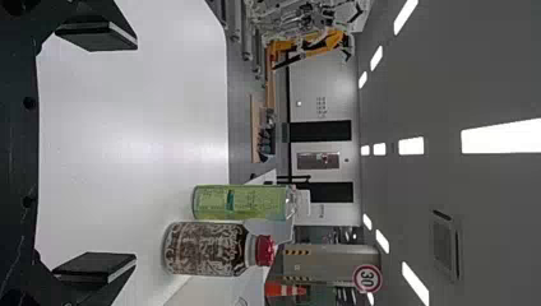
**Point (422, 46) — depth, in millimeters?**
~4486 millimeters

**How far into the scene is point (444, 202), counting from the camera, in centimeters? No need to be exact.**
~375 centimeters

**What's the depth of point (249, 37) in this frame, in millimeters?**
~4326 millimeters

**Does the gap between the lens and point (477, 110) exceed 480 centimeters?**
Nope

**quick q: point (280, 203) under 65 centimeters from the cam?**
Yep

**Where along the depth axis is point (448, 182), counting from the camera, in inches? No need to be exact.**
~143 inches

